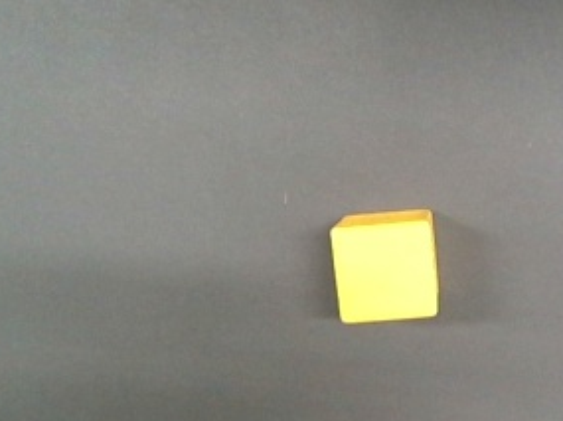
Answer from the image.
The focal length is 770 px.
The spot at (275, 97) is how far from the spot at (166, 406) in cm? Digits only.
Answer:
19.5
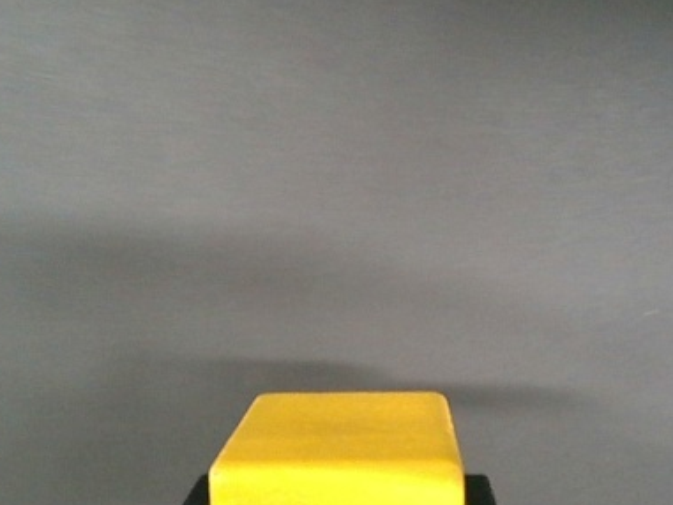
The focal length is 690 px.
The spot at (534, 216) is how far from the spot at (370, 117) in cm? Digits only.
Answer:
6.4
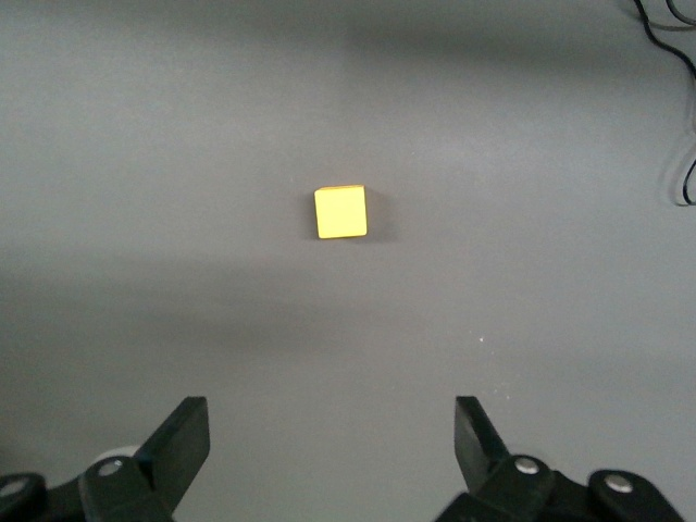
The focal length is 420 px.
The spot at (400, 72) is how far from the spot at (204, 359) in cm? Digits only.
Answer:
41.5
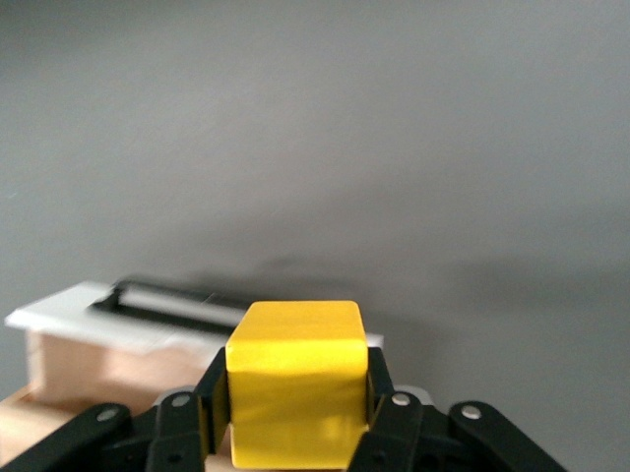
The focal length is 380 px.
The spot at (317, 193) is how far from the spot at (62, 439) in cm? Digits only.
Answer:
36.8
